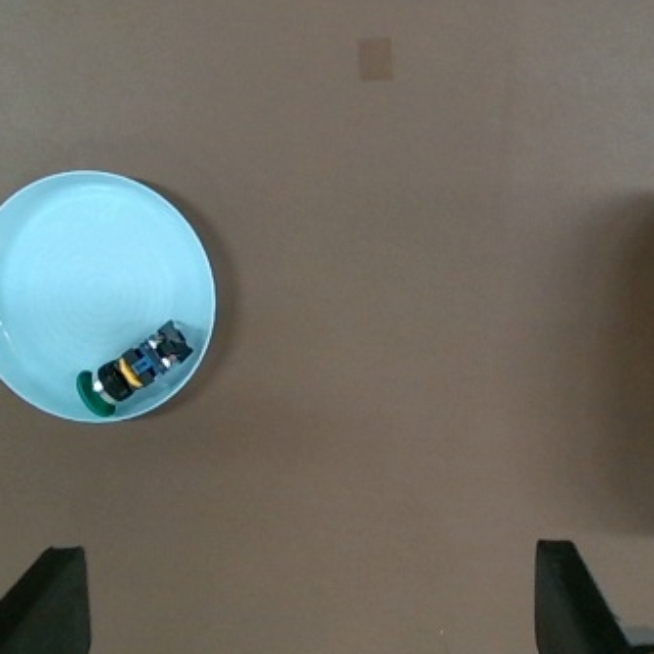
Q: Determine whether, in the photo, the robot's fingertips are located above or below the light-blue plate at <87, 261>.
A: Below.
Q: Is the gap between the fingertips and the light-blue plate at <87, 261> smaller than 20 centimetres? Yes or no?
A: No.
